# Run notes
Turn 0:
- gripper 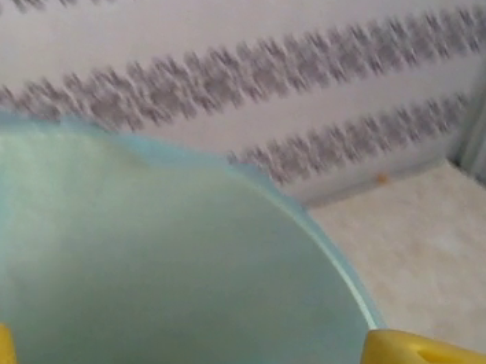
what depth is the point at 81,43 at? 0.443 meters
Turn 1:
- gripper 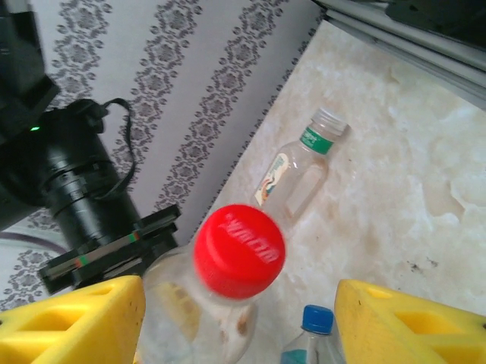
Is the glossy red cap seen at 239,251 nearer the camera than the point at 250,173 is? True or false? true
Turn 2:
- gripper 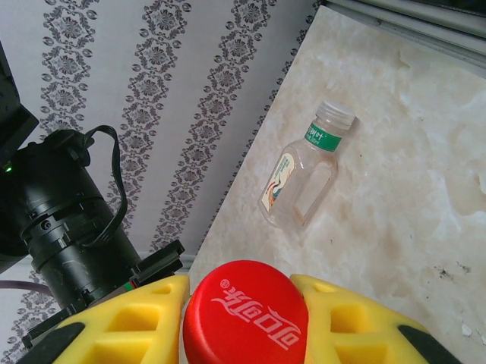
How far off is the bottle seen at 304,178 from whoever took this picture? 0.357 meters
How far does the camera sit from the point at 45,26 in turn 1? 0.474 meters
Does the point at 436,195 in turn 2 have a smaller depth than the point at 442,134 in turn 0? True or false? true
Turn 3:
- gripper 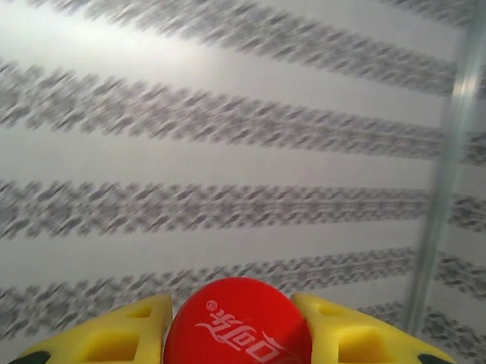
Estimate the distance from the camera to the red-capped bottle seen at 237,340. 0.070 meters
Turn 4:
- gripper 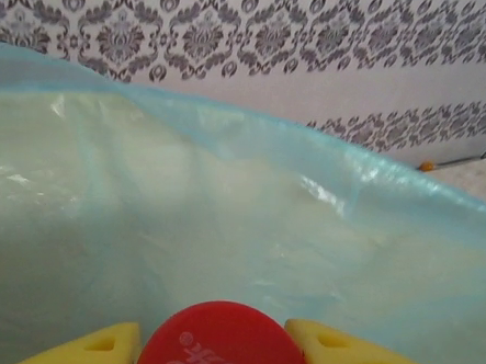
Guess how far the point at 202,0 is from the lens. 0.284 meters
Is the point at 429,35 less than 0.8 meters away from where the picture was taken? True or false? true
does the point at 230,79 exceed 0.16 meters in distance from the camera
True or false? true
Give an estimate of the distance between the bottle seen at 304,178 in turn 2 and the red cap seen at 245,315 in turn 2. 0.299 meters
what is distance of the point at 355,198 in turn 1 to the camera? 0.338 meters
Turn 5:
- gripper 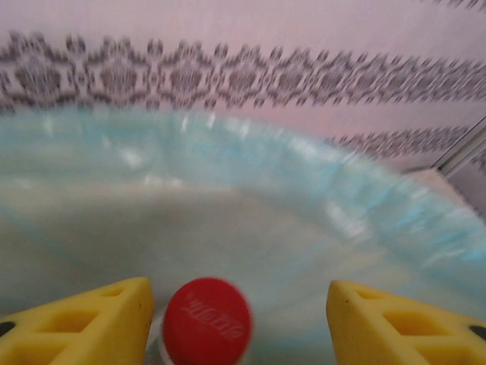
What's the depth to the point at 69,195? 0.106 meters
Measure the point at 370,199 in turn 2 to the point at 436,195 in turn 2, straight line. 0.068 meters
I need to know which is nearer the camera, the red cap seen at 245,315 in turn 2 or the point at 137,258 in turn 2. the red cap seen at 245,315 in turn 2
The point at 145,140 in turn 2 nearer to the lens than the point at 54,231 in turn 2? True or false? false
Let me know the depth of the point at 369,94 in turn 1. 0.357 meters
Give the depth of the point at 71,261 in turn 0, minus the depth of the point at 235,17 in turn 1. -0.206 meters
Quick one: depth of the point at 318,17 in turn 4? 0.343 meters
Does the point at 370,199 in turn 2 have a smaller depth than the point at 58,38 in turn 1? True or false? true
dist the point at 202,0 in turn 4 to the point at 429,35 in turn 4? 0.249 meters
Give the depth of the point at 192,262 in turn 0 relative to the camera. 0.281 meters
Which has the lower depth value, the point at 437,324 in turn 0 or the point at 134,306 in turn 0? the point at 134,306 in turn 0
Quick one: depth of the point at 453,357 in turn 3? 0.064 meters
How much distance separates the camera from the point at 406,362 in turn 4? 0.076 meters
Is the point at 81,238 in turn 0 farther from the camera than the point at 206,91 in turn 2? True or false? false
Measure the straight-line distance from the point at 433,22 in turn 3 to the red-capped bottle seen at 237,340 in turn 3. 0.810 meters
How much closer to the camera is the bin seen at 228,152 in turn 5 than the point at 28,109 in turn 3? 0.283 meters
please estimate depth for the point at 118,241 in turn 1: 0.204 meters
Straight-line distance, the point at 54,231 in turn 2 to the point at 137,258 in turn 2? 0.054 meters
